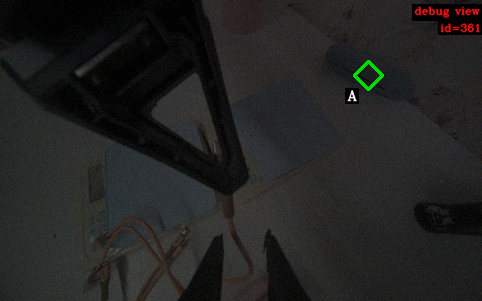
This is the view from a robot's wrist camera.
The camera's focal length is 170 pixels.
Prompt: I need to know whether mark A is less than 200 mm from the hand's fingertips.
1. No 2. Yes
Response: 1.

